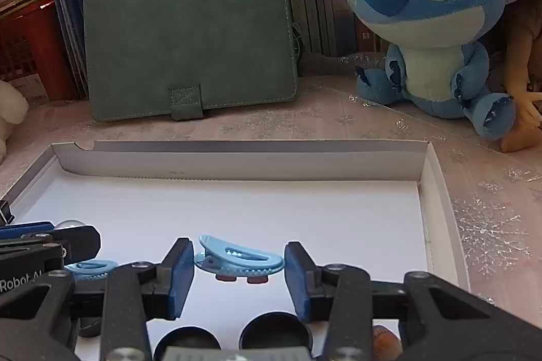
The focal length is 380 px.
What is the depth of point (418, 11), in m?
0.236
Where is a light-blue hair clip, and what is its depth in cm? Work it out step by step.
Location: (239, 258)
Edge pixels: (233, 278), (243, 246)
Size in the image = √((243 − 233)² + (278 − 246)²) = 34 px
Actual size ≈ 1.3 cm
Depth = focal length × actual size ÷ size in the image = 380 × 1.3 ÷ 34 = 14.5 cm
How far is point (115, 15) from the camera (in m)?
0.366
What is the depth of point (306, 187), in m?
0.258
